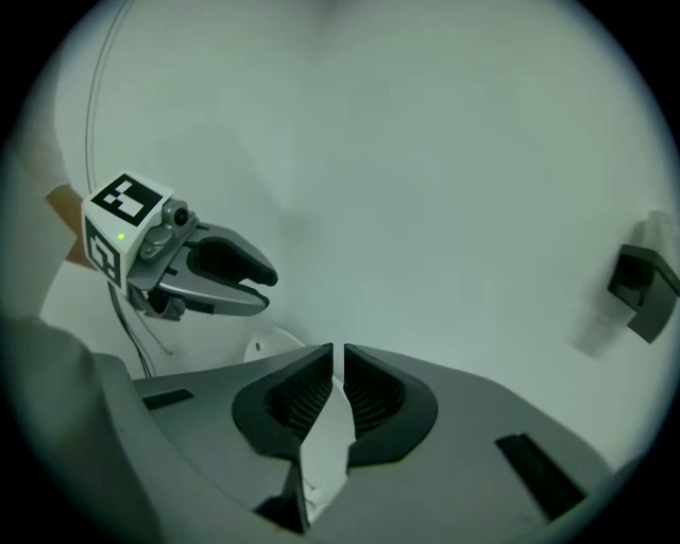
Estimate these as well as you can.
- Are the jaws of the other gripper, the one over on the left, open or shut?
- Its jaws are partly open, with a gap between the tips.
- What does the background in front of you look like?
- It is a plain, pale, mostly empty surface with a slight greenish tint.
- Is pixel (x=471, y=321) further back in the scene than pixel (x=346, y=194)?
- No
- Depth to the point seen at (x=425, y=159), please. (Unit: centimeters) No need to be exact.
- 31 cm
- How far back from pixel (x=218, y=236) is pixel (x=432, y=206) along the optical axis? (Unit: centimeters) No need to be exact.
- 18 cm
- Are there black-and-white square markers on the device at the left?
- Yes, there are.
